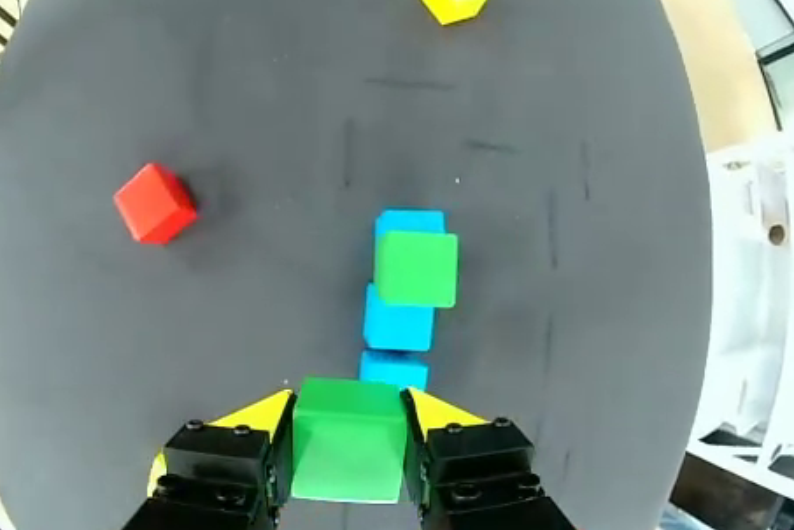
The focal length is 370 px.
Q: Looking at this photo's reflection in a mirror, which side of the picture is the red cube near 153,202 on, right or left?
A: Right.
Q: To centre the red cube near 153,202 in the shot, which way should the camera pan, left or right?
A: Left.
